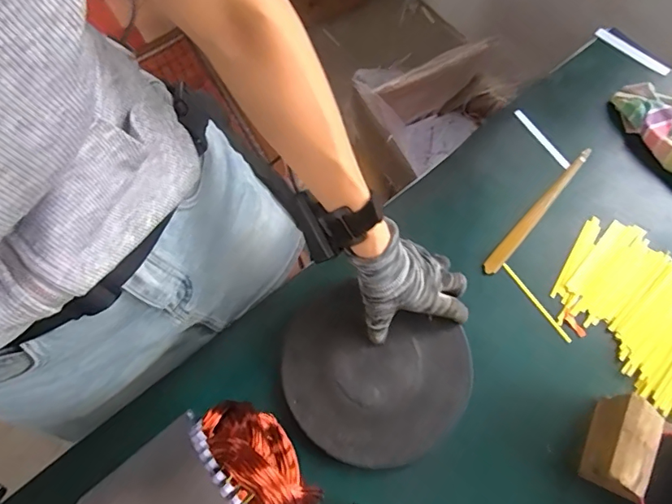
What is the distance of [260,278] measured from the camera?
632 millimetres

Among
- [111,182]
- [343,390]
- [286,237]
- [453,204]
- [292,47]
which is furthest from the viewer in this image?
[286,237]

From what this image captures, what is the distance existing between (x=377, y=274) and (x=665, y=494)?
354 millimetres

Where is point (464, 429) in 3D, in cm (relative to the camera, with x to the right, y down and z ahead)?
(13.5, 18.6, 50.3)

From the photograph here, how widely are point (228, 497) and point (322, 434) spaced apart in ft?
0.488

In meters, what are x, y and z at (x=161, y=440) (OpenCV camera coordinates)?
(-0.141, 0.153, 0.402)

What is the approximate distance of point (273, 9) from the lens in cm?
33.0

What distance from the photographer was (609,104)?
62.2 centimetres

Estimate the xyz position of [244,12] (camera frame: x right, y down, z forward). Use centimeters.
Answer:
(-5.9, -15.5, 31.8)

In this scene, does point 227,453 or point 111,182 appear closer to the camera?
point 111,182

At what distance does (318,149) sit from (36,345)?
0.256m

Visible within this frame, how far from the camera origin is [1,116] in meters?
0.194

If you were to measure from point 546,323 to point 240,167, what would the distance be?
380 millimetres

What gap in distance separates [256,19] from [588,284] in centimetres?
44.1

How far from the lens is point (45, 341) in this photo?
373 millimetres

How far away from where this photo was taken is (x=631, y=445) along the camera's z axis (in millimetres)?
423

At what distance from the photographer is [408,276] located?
1.513 feet

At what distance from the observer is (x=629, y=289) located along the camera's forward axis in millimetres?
529

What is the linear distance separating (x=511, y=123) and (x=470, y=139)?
65 millimetres

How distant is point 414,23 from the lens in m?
1.524

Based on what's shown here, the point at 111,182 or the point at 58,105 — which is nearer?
the point at 58,105

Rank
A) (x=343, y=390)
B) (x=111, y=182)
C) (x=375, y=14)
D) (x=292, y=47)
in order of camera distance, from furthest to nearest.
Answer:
(x=375, y=14)
(x=343, y=390)
(x=292, y=47)
(x=111, y=182)

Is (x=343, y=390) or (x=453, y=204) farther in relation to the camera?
(x=453, y=204)
